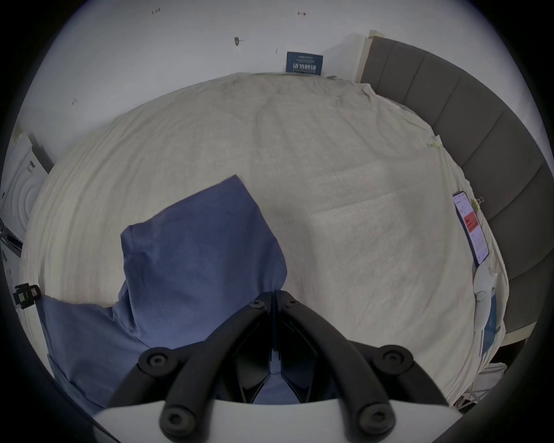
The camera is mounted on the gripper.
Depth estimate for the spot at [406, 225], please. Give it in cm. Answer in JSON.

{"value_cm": 17.8}

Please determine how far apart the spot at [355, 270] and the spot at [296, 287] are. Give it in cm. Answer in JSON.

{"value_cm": 6.5}

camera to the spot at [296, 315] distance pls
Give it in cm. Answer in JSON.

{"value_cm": 7.3}

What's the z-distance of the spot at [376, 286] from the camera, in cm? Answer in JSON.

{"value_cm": 14.6}

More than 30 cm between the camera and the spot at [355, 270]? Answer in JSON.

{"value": false}

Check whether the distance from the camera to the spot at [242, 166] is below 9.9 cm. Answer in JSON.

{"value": false}

